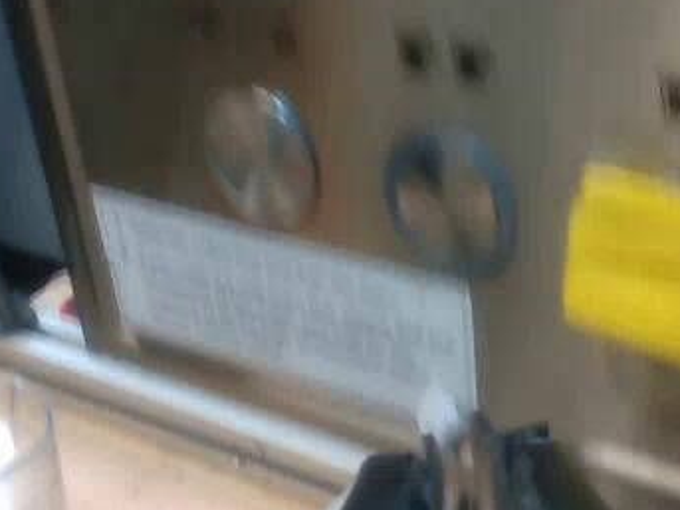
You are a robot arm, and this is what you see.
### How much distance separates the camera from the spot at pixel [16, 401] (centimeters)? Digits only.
41.9

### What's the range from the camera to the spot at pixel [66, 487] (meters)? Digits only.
0.544

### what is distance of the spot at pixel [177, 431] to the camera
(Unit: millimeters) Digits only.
553

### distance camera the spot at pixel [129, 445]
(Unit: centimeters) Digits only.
56.5

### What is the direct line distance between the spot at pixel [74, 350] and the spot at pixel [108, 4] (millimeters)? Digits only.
416

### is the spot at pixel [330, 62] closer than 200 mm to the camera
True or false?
true

